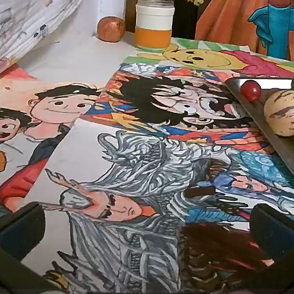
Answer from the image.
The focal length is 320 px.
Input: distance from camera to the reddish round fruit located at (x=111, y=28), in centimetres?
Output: 67.4 centimetres.
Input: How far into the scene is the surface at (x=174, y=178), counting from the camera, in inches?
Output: 9.7 inches.
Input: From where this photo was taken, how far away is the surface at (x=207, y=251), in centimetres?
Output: 17.2 centimetres.
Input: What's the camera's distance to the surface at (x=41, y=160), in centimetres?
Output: 25.1 centimetres.
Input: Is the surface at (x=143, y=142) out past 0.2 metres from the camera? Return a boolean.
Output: True
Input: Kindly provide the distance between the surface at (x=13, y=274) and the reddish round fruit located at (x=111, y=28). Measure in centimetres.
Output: 67.2 centimetres.
